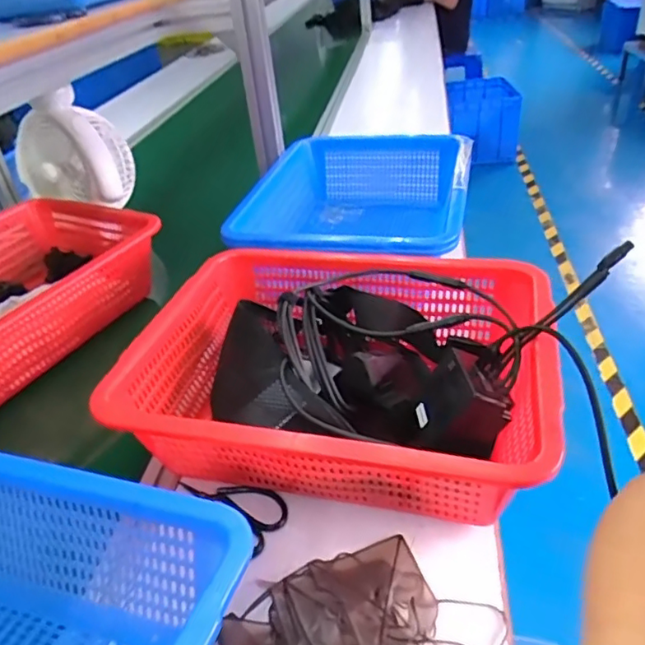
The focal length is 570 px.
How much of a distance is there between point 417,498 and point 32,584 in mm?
327

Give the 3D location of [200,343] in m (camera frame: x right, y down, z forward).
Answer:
(-0.137, 0.024, 0.634)

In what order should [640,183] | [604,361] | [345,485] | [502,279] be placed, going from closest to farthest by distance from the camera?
[345,485]
[502,279]
[604,361]
[640,183]

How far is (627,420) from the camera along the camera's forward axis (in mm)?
1476

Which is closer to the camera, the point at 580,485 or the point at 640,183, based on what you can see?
the point at 580,485

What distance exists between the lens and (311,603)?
1.402ft

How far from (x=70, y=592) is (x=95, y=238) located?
59.5 cm

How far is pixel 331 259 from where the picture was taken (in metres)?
0.66

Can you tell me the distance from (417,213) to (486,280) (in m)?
0.39

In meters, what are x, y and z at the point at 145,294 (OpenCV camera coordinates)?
(-0.268, -0.043, 0.855)

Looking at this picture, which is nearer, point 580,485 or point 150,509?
point 150,509

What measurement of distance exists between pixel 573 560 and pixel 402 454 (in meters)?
0.28

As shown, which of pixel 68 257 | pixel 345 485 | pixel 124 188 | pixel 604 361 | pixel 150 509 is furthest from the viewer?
pixel 604 361

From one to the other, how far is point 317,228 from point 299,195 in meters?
0.06

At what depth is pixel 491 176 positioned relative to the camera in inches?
93.43

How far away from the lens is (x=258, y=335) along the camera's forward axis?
0.58m

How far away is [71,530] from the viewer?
1.454 feet

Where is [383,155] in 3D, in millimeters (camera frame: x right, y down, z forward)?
(103, -280, 951)

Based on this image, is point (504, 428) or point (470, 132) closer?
point (504, 428)

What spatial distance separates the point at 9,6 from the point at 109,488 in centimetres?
64.3

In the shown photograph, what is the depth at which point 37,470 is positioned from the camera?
0.44 metres

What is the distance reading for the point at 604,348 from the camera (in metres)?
1.71

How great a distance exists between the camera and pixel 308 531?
511 millimetres
